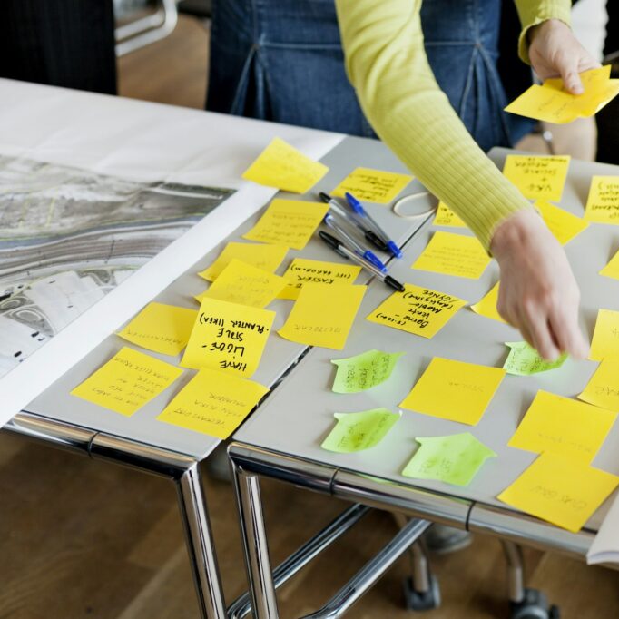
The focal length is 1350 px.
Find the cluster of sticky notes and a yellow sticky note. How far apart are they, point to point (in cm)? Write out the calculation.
Cluster of sticky notes: at (564, 101), depth ≈ 146.8 cm
Yellow sticky note: at (560, 491), depth ≈ 107.9 cm
Gap in the image plane ≈ 37.3 cm
Depth gap = 146.8 - 107.9 = 38.9 cm
Total distance = √(gap in the image plane² + depth gap²) = √(37.3² + 38.9²) = 53.9 cm
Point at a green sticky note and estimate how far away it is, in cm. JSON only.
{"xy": [448, 458], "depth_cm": 111.7}
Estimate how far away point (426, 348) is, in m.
1.248
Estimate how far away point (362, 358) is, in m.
1.235
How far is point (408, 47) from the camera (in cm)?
143.5
